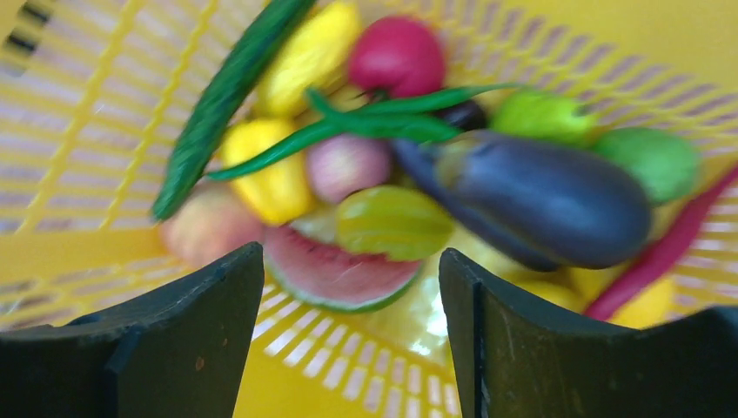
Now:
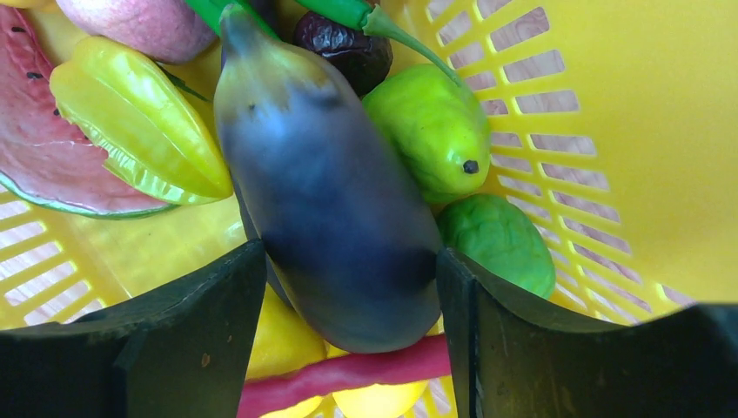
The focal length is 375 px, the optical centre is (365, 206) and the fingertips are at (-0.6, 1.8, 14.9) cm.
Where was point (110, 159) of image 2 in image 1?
[394, 254]
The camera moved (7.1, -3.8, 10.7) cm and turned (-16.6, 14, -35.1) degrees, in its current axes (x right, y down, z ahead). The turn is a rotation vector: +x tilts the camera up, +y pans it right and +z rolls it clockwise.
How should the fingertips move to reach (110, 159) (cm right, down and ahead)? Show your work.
Match in image 1: (394, 254)
Lens distortion: small
With the camera's turn undone = (394, 254) rotated by (16.6, -14, 35.1) degrees = (306, 131)
Shift in x = 306 - 110 = 196 px
Pixels from centre = 306 - 365 = -59 px
Depth = (focal length * move right - pixels from centre * move ahead) / shift = (375 * 7.1 - (-59) * 10.7) / 196 = (2662.5 - (-631.3)) / 196 = 3293.8 / 196 = 16.8 cm
Right of the camera ≈ -11.6 cm
Down from the camera ≈ -2.1 cm
From the fingertips = (right, down, depth) - fingertips = (-11.6, -2.1, 16.8) - (-0.6, 1.8, 14.9) = (-11.0, -3.9, 1.9) cm
Between the fingers? no
